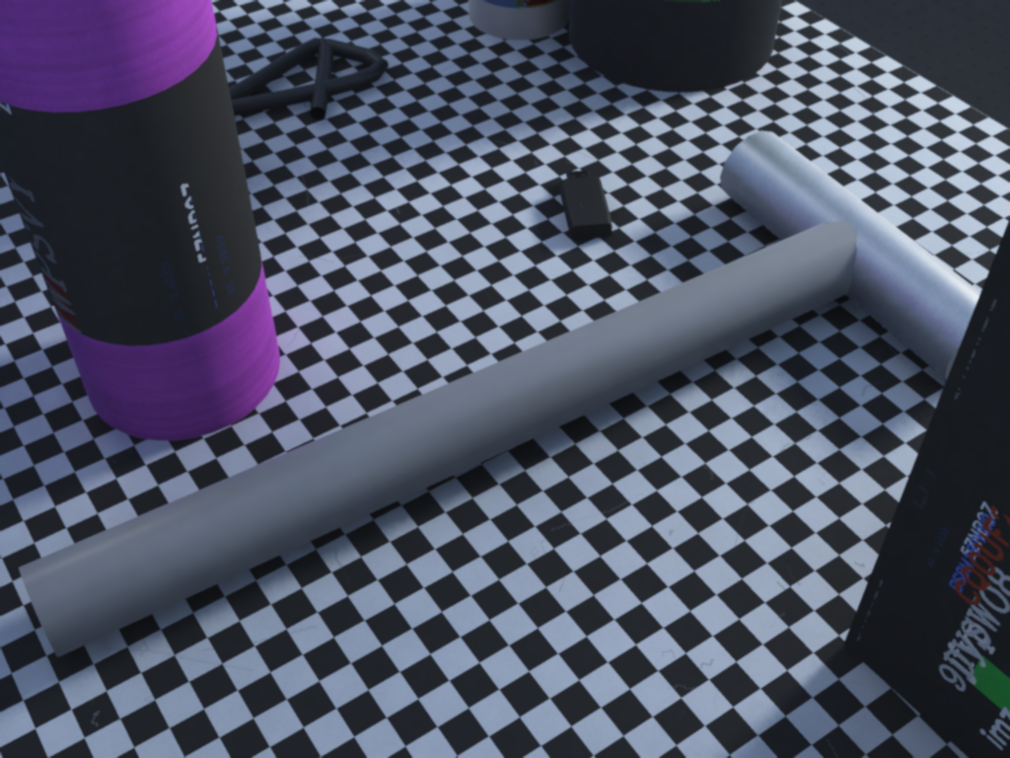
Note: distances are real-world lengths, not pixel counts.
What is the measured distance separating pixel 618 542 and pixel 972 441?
11.6 centimetres

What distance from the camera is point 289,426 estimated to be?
35.9 cm

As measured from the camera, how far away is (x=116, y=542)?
0.299 m

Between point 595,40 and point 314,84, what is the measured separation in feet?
0.378

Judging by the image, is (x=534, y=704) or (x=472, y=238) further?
(x=472, y=238)

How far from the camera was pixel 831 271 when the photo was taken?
0.377 meters

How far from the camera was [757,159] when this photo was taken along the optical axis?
1.350ft

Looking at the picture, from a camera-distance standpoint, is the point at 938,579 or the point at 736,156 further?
the point at 736,156

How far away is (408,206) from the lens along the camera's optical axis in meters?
0.433

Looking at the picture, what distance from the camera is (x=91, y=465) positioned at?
349 millimetres

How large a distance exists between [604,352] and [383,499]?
0.078 metres

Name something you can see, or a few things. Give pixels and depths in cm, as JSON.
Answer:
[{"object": "hammer", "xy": [518, 398], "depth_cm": 33.6}]

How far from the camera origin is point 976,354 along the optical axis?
226 mm

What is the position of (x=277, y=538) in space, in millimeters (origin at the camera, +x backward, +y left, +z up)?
(-311, 59, -42)

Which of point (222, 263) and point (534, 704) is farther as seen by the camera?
point (222, 263)

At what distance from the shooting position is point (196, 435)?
356 mm

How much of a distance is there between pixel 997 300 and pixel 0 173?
0.367 metres

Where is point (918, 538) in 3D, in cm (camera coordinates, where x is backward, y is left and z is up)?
(-26.4, -9.2, -3.5)
